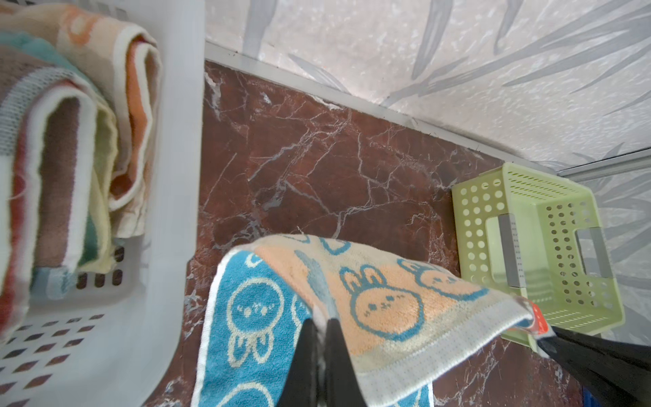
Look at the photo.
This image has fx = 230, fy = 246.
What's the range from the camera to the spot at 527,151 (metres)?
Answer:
Close to 0.513 metres.
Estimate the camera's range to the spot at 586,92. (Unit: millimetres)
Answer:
Roughly 342 millimetres from the viewpoint.
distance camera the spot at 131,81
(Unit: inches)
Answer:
Estimated at 5.3 inches.
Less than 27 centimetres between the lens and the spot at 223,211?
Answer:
yes
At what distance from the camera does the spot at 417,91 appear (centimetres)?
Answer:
Looks like 33.4 centimetres.
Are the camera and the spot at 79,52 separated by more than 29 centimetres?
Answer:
no
